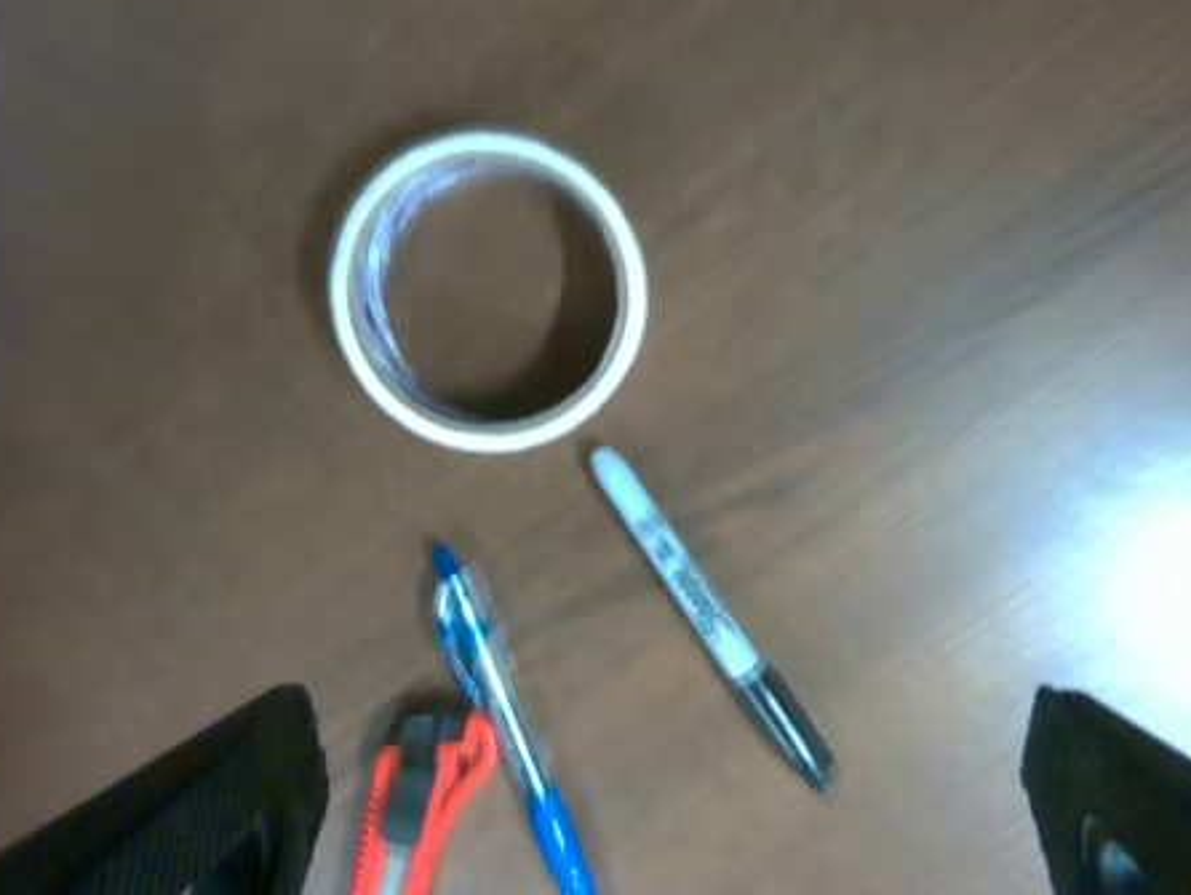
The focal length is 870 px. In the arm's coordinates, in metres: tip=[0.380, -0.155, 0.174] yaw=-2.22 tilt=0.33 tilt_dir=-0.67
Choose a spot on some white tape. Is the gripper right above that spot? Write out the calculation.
White tape: at (465, 156)
Spot straight below the gripper: (680, 462)
Error right in the image: about -0.062 m
Error up in the image: about 0.093 m
Image right, in the arm's axes = (cos(yaw), sin(yaw)) = (cos(-2.22), sin(-2.22)) = (-0.605, -0.797)
Image up, in the arm's axes = (-sin(yaw), cos(yaw)) = (0.797, -0.605)
Move = error right * image right + error up * image up = -0.062 * (-0.605, -0.797) + 0.093 * (0.797, -0.605) = (0.112, -0.007) m
Target = tip + move = (0.380, -0.155) + (0.112, -0.007) = (0.492, -0.162) m
Length of the move = sqrt(0.112^2 + (-0.007)^2) = 0.112 m
Lined up (within 0.02 m)? 0.112 >= 0.02, so no
